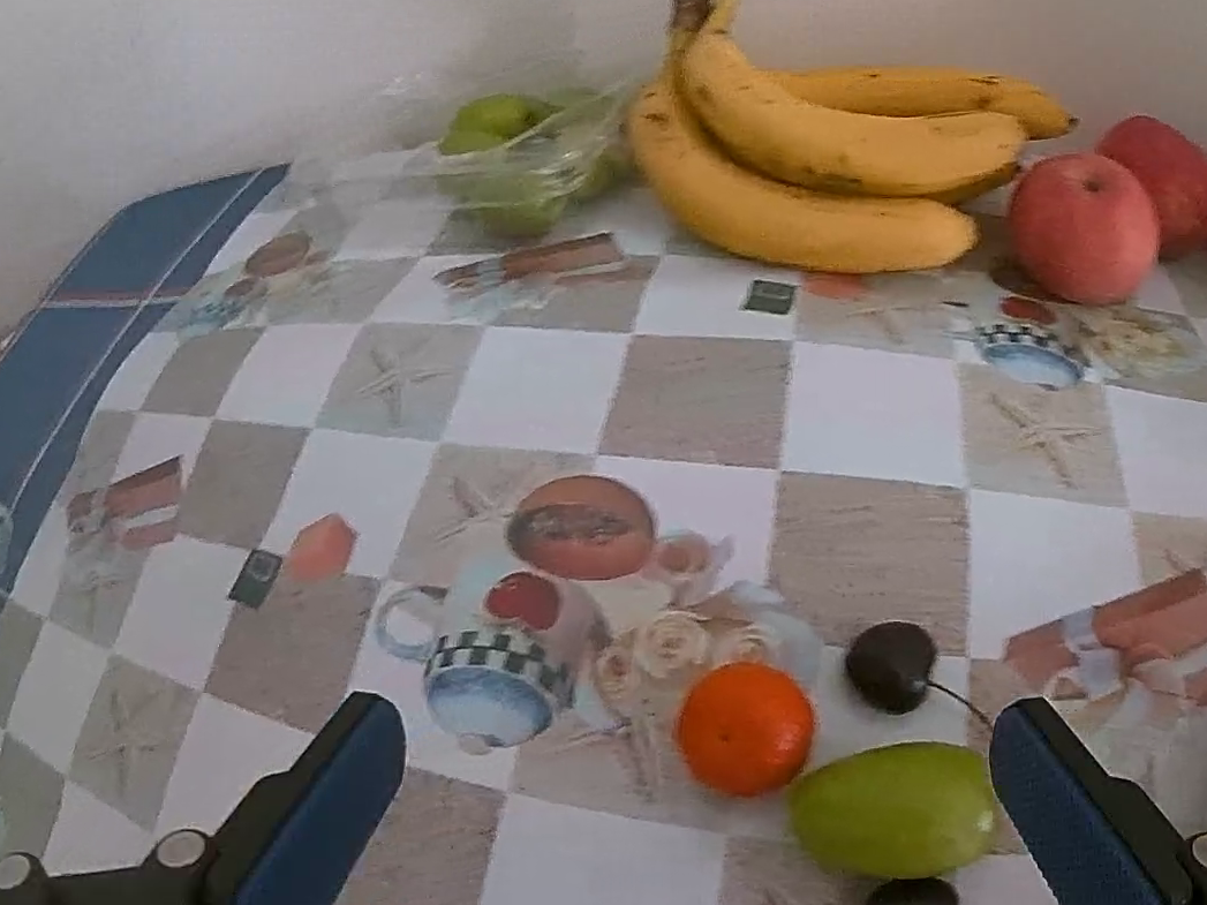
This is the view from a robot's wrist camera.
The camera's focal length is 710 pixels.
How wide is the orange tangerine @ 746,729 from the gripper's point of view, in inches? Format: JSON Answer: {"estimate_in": 1.4}
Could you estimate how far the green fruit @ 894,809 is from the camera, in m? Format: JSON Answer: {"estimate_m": 0.155}
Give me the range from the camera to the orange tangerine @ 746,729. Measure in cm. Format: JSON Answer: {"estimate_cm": 17.2}
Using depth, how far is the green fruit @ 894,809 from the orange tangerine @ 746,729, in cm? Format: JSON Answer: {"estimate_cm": 4.3}
